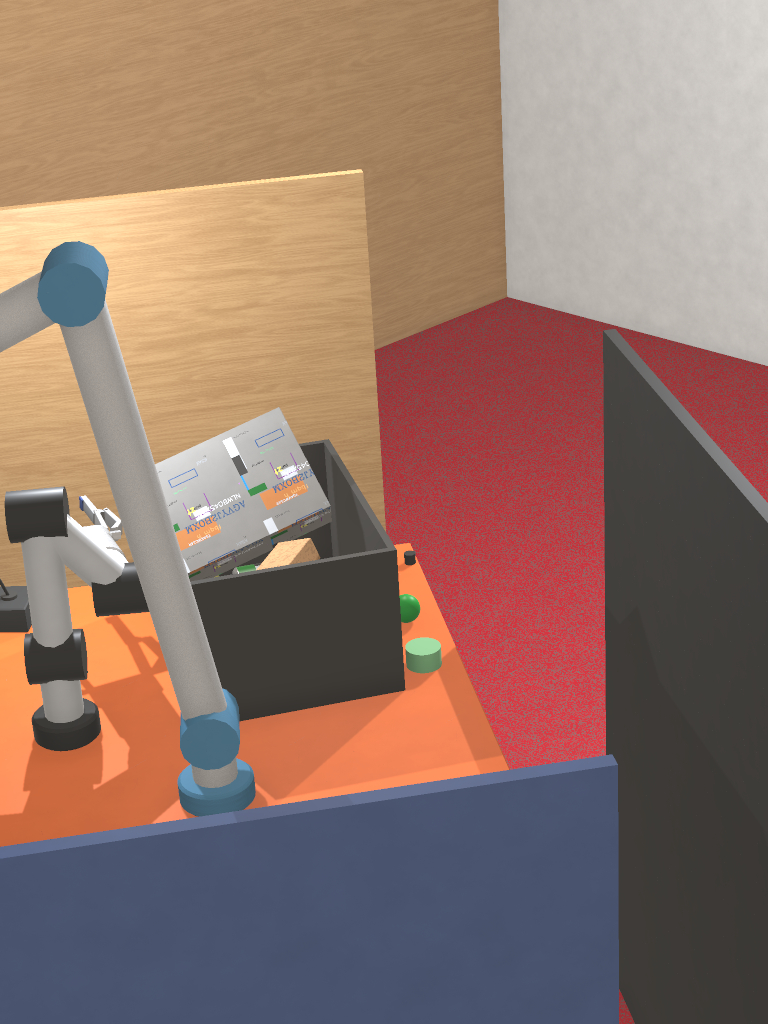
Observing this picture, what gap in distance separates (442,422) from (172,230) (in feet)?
9.284

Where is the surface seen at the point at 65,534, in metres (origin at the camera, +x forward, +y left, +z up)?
(2.428, 0.413, -0.029)

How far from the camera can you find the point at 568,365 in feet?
20.350

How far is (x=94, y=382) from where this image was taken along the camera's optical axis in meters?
2.108

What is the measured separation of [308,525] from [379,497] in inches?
25.65

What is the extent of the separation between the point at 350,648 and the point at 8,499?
19.82 inches

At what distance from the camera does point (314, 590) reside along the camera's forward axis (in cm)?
250.4

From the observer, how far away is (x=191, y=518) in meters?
2.650

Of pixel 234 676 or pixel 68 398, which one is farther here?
pixel 68 398

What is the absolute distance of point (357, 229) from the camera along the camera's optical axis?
3111 mm

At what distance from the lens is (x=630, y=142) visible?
6189 mm

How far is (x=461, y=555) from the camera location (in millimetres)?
5003

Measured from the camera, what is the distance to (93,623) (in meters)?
2.834

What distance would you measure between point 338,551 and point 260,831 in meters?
1.066

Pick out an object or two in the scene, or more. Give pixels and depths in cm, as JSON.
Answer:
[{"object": "box", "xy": [241, 495], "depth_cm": 266.0}]

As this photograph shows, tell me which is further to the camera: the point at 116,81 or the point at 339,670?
the point at 116,81

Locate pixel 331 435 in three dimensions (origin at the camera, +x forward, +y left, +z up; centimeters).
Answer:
(325.9, 9.1, 13.3)

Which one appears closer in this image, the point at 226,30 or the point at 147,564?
the point at 147,564
